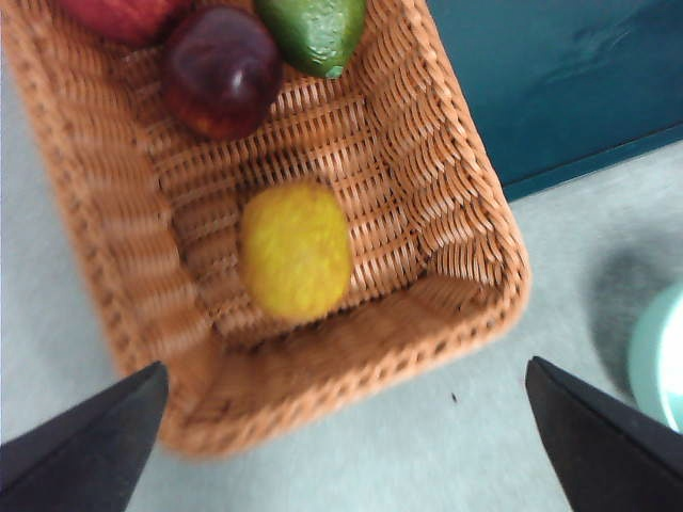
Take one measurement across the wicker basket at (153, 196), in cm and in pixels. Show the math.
True size ≈ 19.8 cm
Edges: (73, 242), (464, 101)
Apparent size = √((464 − 73)² + (242 − 101)²) = 416 px
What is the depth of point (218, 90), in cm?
23.3
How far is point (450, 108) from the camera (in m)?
0.245
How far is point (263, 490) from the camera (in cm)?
27.5
